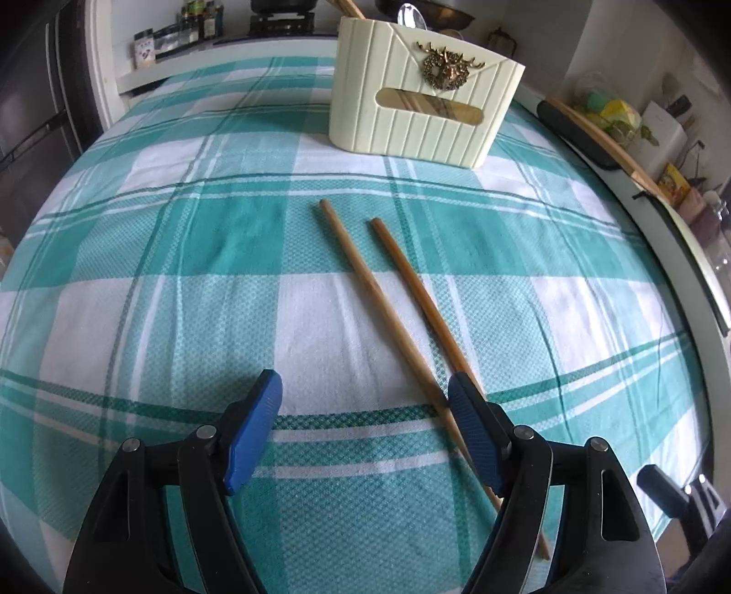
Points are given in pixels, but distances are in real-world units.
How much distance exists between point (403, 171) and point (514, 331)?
159 millimetres

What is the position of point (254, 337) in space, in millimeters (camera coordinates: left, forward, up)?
(53, 130, -17)

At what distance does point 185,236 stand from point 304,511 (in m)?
0.17

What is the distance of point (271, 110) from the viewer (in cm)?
26.9

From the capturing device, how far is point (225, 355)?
0.12 metres

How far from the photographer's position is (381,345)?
13.7cm

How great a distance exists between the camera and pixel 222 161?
202 millimetres

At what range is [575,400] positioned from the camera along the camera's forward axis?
0.441 ft

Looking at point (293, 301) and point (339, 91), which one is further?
point (339, 91)

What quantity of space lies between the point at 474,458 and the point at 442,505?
0.136 feet

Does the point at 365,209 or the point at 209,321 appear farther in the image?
the point at 365,209

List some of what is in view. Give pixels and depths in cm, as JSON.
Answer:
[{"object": "holder", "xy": [424, 105], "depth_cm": 19.0}]

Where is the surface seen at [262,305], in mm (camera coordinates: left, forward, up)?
(52, 140, -1)

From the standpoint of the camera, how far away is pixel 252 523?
0.277 feet

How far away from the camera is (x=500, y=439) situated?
0.232 feet

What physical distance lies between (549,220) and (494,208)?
7.2 centimetres

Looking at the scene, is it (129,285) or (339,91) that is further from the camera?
(339,91)

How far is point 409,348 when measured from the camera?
13.3cm
